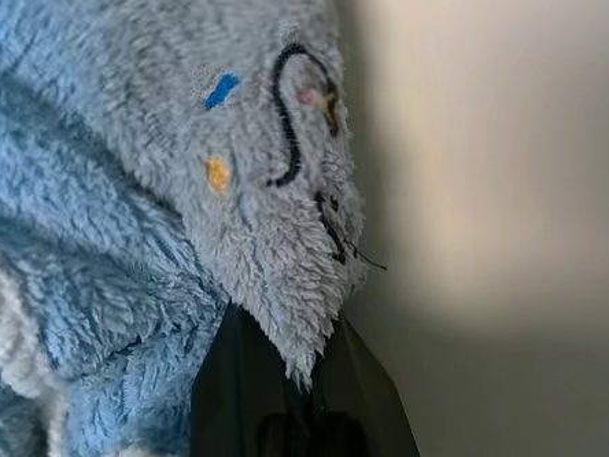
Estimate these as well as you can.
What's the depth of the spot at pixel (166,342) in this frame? 4.1in
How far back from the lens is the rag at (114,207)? 4.1in
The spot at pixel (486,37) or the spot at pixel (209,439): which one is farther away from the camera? the spot at pixel (486,37)
